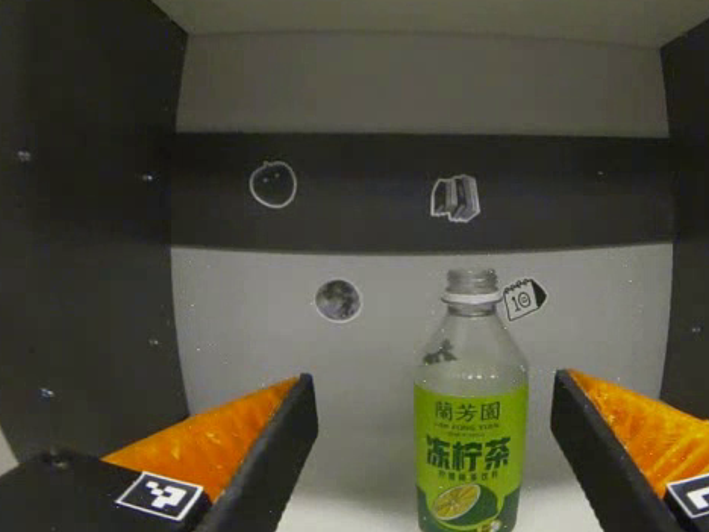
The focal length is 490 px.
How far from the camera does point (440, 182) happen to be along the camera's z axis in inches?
15.86

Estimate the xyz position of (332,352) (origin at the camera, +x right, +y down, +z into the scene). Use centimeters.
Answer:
(-2.1, 8.8, 42.6)

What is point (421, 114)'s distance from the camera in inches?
15.61

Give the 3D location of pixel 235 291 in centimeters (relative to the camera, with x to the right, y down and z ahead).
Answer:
(-10.5, 2.9, 42.3)

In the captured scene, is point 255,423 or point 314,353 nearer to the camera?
point 255,423

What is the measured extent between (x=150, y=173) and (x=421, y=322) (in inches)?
10.66

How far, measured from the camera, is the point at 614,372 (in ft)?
1.391

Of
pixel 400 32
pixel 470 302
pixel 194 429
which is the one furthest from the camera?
pixel 400 32

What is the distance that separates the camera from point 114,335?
12.90 inches

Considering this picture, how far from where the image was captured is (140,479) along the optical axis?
8.9 centimetres

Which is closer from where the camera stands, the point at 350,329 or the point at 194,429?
the point at 194,429

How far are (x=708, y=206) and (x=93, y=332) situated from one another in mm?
495

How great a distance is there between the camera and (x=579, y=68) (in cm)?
38.4

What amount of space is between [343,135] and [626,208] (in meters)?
0.274

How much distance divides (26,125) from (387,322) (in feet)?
1.060

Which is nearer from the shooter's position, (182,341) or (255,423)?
(255,423)

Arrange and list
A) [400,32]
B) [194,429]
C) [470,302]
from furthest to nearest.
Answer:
1. [400,32]
2. [470,302]
3. [194,429]

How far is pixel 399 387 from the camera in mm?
429

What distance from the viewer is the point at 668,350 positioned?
16.30 inches

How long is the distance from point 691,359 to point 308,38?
0.497 m

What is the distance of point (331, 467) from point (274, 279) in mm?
215

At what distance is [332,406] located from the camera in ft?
1.423

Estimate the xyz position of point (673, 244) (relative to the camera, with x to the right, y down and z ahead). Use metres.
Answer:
(0.307, -0.009, 0.400)
